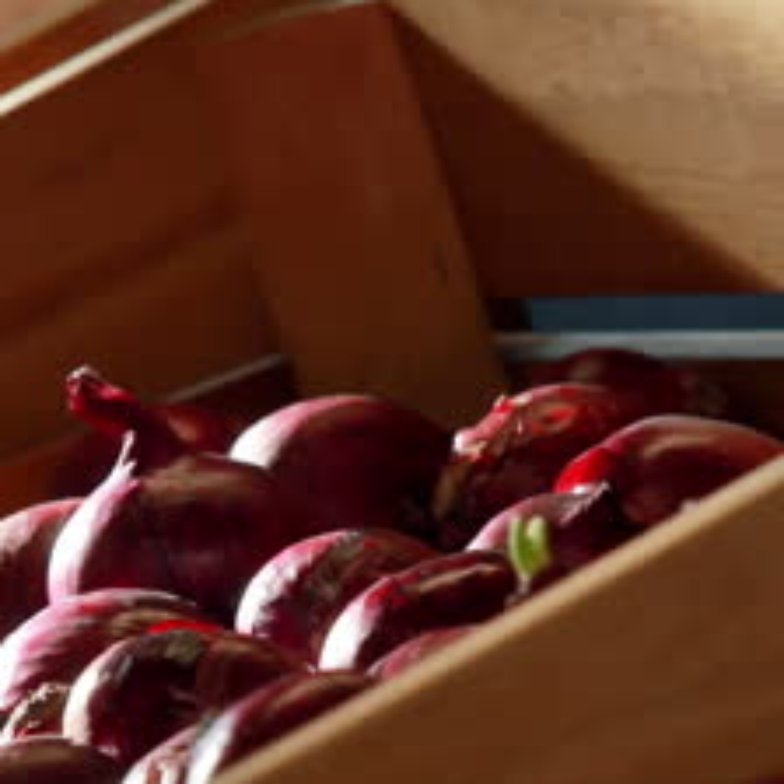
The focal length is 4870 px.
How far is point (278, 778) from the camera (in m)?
1.090
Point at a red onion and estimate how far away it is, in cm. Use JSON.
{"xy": [173, 530], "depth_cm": 145.0}
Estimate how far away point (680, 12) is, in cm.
151.5
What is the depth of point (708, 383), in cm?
153.1
